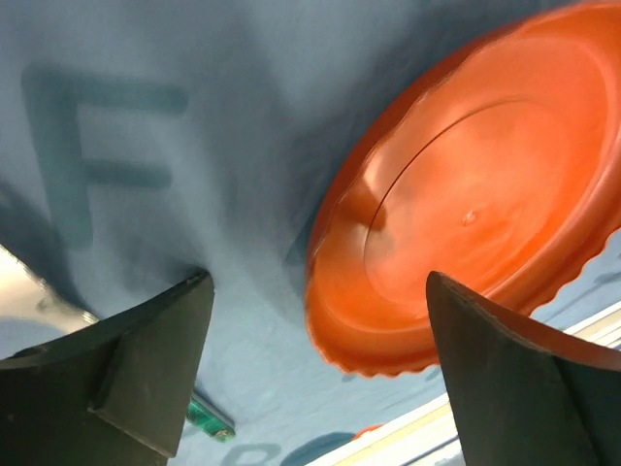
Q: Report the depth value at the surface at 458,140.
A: 138 mm.
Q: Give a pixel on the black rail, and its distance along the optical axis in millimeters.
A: Black rail not found.
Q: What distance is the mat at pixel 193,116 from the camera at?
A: 106 mm.
